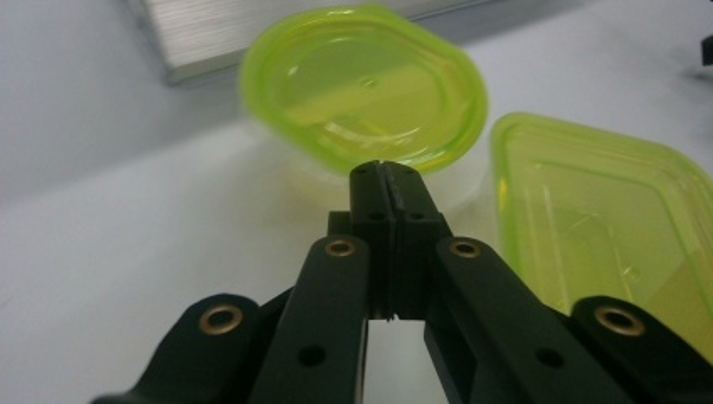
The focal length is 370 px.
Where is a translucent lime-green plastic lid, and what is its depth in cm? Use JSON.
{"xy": [407, 85], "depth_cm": 20.4}
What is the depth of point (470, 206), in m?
0.209
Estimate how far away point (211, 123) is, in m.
0.209
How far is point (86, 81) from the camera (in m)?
0.211
